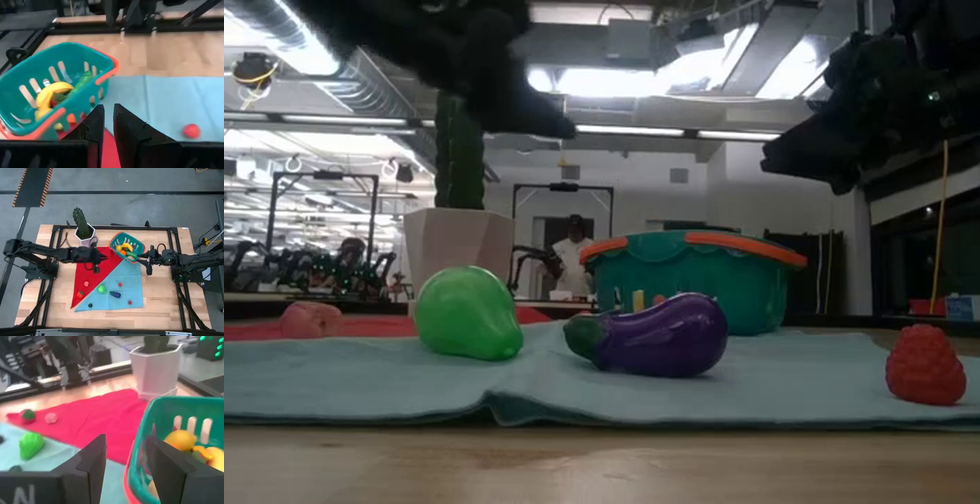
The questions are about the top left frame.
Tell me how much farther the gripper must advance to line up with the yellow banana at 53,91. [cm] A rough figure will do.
22 cm

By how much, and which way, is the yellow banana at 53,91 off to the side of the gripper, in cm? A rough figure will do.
11 cm to the left

